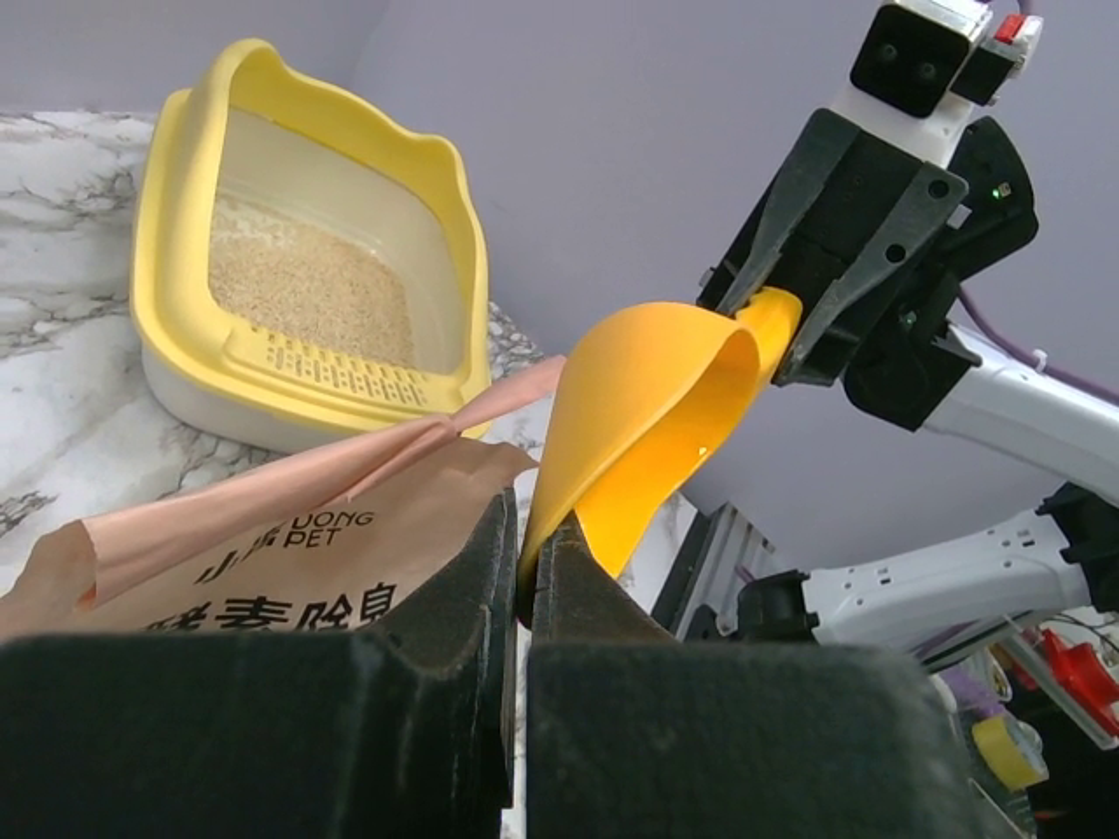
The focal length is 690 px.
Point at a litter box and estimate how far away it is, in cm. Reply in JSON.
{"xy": [312, 275], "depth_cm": 66.6}
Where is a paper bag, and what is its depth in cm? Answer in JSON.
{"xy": [317, 540], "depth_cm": 22.4}
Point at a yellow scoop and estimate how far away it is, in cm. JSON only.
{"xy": [661, 380], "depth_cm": 14.6}
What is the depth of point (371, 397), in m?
0.49
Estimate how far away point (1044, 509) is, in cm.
51.6
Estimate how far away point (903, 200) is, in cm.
27.6
